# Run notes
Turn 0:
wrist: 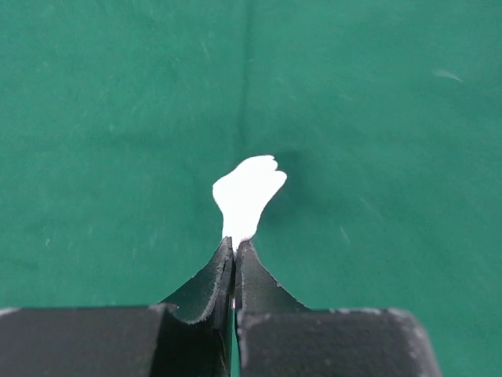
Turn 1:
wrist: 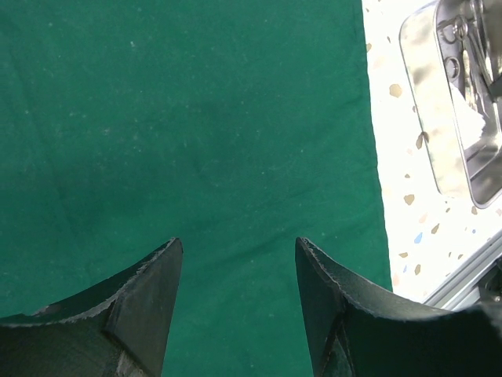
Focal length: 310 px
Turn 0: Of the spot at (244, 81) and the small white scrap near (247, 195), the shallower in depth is the small white scrap near (247, 195).
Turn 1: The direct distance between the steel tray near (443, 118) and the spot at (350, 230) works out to one hundred sixty-three millimetres.
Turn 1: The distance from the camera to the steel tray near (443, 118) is three hundred thirty-six millimetres.
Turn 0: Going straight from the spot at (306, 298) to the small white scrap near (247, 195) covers ninety-nine millimetres.
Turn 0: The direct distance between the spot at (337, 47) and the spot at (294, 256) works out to one hundred thirty-five millimetres.
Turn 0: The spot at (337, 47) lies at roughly one hundred seventy-nine millimetres from the camera.
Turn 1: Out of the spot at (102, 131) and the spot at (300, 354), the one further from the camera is the spot at (300, 354).
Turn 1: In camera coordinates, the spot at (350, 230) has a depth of three hundred twenty-seven millimetres.
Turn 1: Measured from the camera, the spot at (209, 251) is two hundred sixty-three millimetres away.
